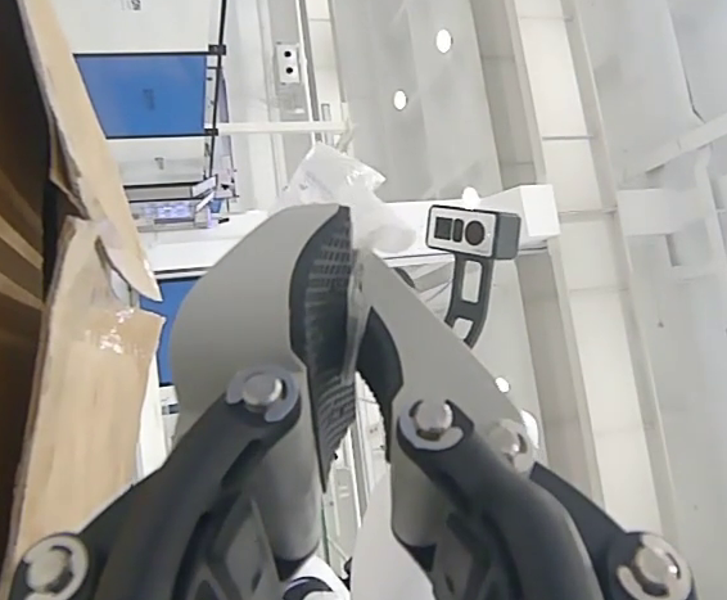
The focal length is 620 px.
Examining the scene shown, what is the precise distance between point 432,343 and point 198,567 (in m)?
0.052

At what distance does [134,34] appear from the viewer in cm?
383.4

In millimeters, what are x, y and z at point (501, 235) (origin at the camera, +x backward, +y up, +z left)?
(-444, 47, -100)

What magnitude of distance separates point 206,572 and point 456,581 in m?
0.034

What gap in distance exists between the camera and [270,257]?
114mm

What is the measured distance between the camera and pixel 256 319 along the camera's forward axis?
0.346 ft

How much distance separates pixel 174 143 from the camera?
17.497 feet

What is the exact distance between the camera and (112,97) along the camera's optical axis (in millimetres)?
4570

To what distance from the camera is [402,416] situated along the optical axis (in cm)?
9.3

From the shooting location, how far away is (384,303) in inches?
4.66

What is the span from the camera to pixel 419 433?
89mm

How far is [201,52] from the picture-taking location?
162.89 inches

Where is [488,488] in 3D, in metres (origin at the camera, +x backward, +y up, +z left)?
(-0.081, -0.024, -0.016)

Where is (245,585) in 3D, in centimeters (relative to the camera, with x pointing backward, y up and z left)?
(-8.8, -4.0, 1.6)
